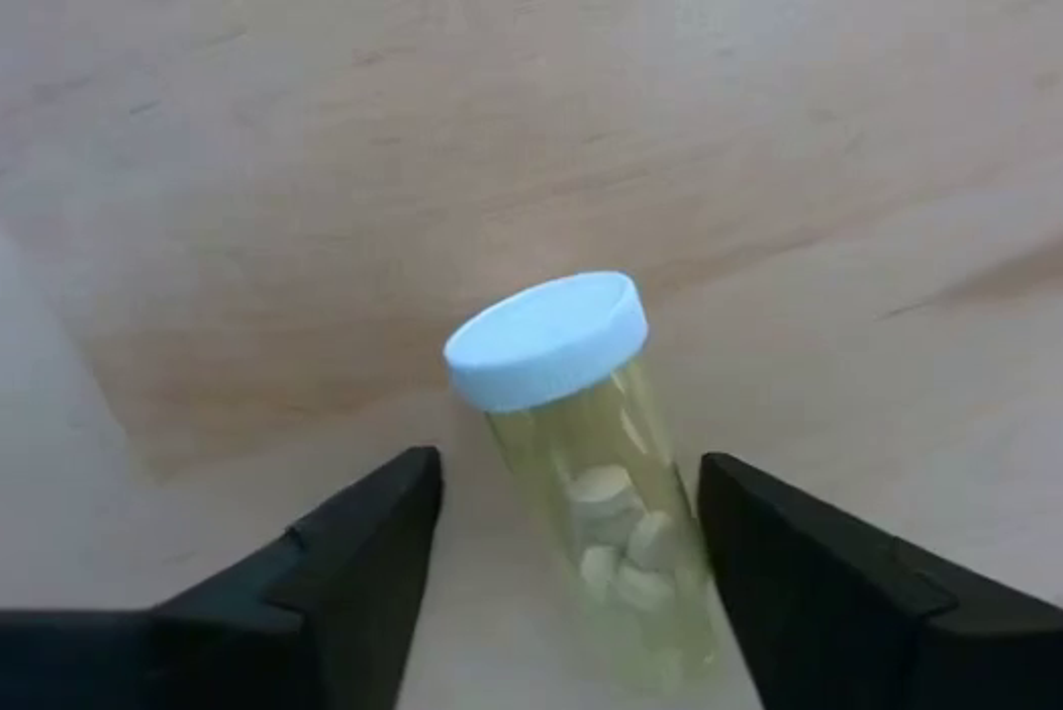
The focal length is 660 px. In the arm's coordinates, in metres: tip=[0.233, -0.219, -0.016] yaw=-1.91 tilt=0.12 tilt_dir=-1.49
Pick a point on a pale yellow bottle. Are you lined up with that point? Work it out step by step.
Pale yellow bottle: pixel (593, 486)
Spot straight below the gripper: (578, 484)
Offset right in the image ≈ 0.000 m
Offset up in the image ≈ 0.007 m
Image right, in the arm's axes = (cos(yaw), sin(yaw)) = (cos(-1.91), sin(-1.91)) = (-0.333, -0.943)
Image up, in the arm's axes = (-sin(yaw), cos(yaw)) = (0.943, -0.333)
Move = offset right × image right + offset up × image up = 0.000 × (-0.333, -0.943) + 0.007 × (0.943, -0.333) = (0.007, -0.002) m
Goal = tip + move = (0.233, -0.219) + (0.007, -0.002) = (0.240, -0.221) m
Distance to move = √(0.007² + (-0.002)²) = 0.007 m
Lined up (within 0.02 m)? 0.007 < 0.02, so yes
